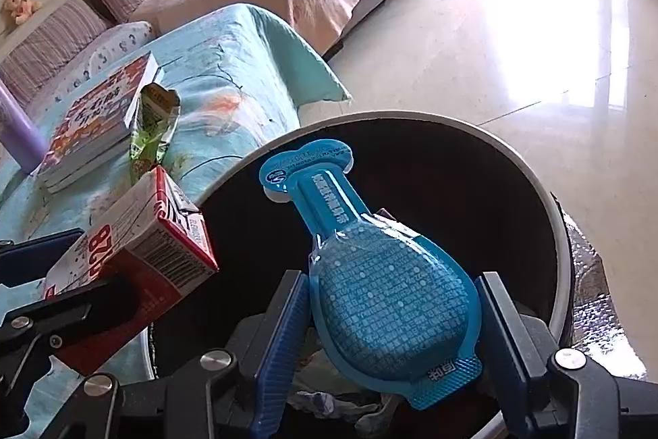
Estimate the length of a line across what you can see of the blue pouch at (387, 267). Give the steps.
Actual size ~ 3.6 cm
Edges: (310, 296), (439, 248)
Size in the image = sqrt((439 - 310)**2 + (296 - 248)**2) = 138 px
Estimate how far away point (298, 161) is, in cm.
14.7
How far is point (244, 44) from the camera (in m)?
0.484
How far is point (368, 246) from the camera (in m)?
0.105
